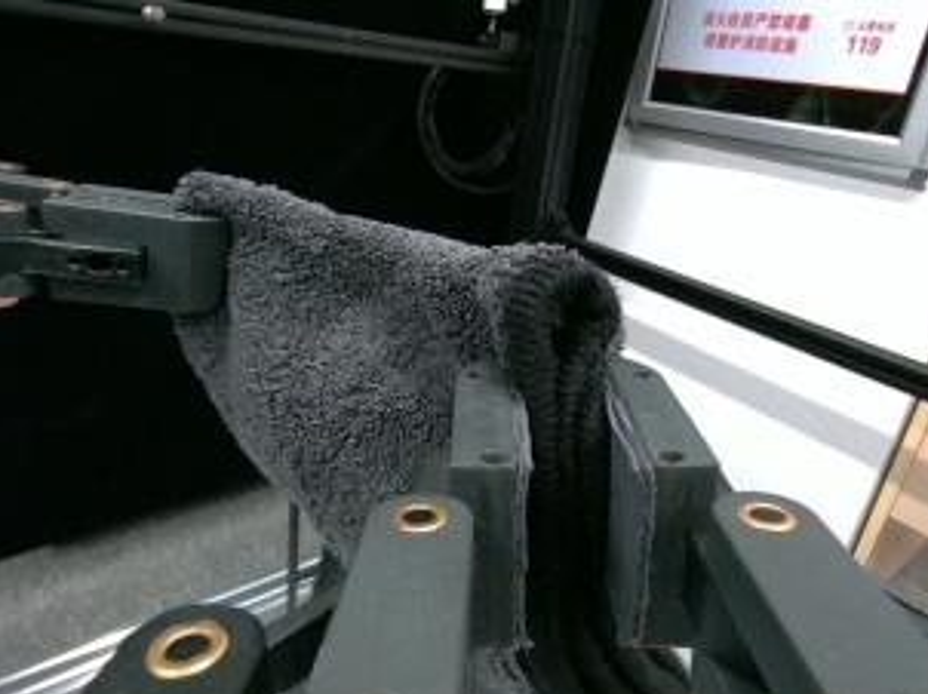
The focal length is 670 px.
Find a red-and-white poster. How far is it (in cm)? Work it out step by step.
Location: (797, 41)
Edges: (662, 47), (920, 47)
Size in pixels = 920 − 662 = 258 px
True size ≈ 47.9 cm
Depth = focal length × true size ÷ size in pixels = 670 × 47.9 ÷ 258 = 124.4 cm
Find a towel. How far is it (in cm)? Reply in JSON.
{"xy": [370, 305], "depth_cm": 15.7}
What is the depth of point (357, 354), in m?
0.155
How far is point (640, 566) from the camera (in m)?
0.081
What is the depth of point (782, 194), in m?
1.262
